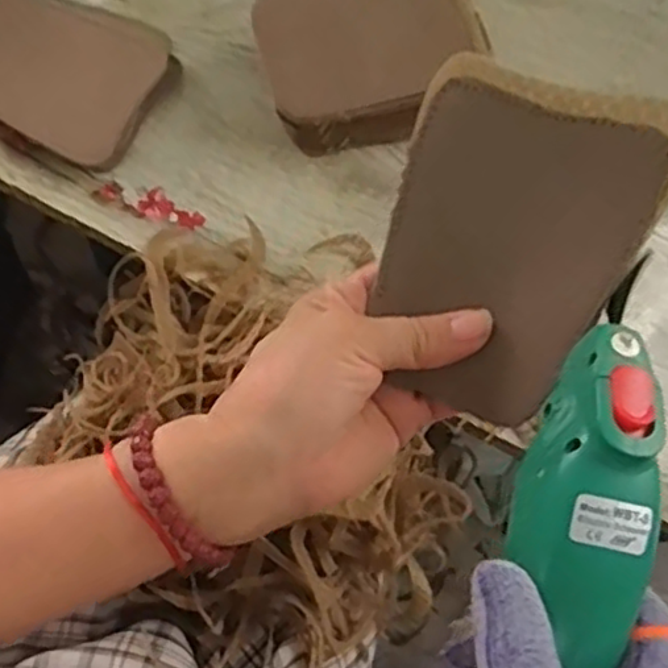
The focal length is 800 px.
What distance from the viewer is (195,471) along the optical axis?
0.951ft

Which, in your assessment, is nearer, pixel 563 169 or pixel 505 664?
pixel 505 664

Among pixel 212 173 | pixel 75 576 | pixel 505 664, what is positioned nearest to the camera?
pixel 505 664

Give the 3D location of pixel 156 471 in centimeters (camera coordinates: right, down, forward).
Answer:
(-6.7, 5.2, 28.9)

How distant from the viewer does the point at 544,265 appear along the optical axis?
30.9 cm

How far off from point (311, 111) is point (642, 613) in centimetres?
33.2

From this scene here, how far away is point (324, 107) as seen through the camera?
491 millimetres

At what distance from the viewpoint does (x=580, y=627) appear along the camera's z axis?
25.9cm

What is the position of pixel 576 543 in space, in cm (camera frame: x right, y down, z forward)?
(7.6, 6.7, 25.7)

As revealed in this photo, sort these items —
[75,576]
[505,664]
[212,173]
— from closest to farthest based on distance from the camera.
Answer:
[505,664] < [75,576] < [212,173]

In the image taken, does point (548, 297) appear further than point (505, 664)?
Yes

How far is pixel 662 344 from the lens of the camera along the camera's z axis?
0.512m

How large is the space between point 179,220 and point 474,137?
0.230 m

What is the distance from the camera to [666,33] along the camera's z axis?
0.593 m

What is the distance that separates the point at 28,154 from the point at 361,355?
11.64 inches

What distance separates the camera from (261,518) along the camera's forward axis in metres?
0.301

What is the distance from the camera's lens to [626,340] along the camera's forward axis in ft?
0.930

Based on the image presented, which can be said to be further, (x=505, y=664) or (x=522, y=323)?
(x=522, y=323)

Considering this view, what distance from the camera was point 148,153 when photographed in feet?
1.654

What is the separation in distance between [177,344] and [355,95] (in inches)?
7.17

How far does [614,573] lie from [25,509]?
20.7 centimetres

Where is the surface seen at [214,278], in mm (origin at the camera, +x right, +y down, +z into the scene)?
(-72, -30, 474)

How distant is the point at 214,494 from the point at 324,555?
140 millimetres
